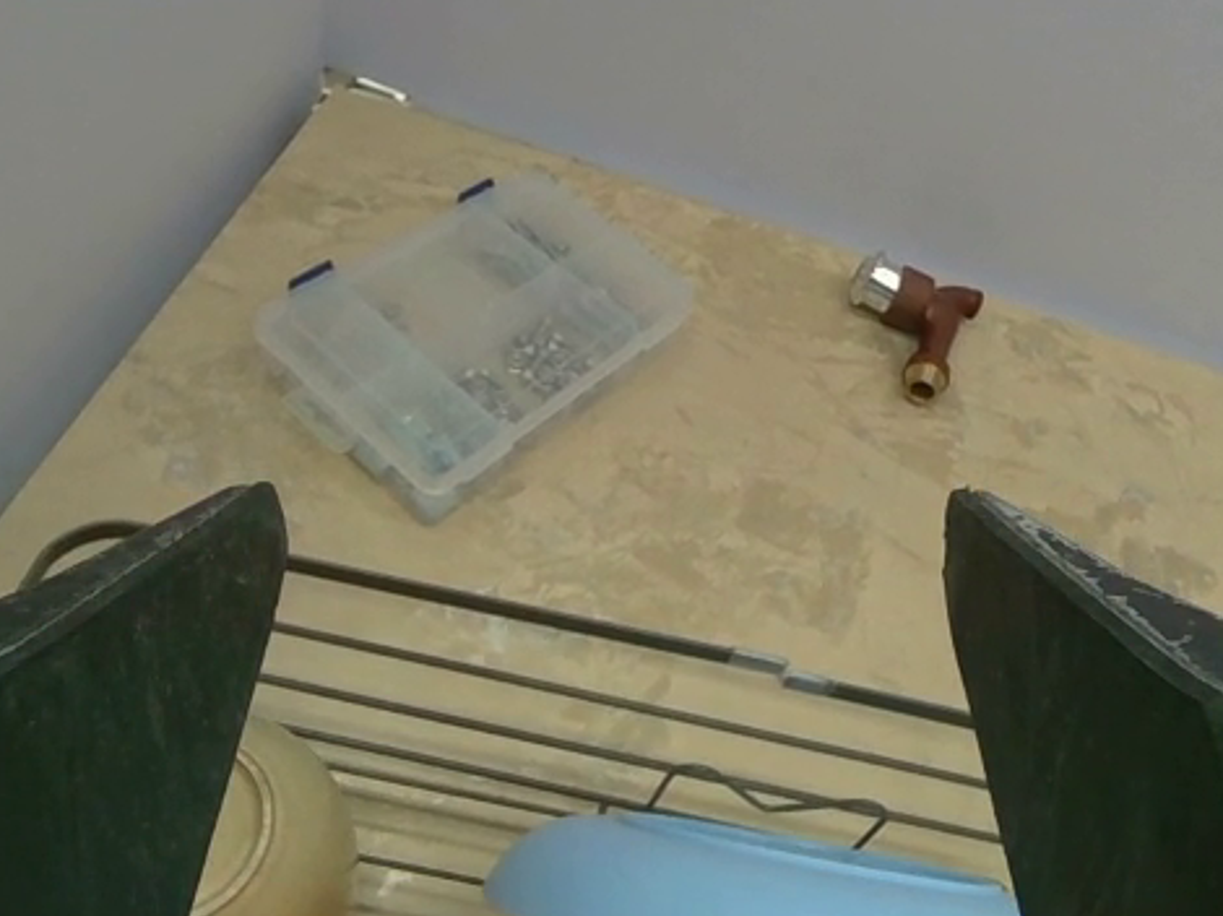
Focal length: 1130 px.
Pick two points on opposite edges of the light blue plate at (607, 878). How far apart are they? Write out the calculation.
True size ≈ 14.2 cm
Edge pixels: (490, 879), (977, 879)
Size in the image = 977 − 490 = 487 px
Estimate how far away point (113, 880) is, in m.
0.101
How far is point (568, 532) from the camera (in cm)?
55.7
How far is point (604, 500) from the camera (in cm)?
57.6
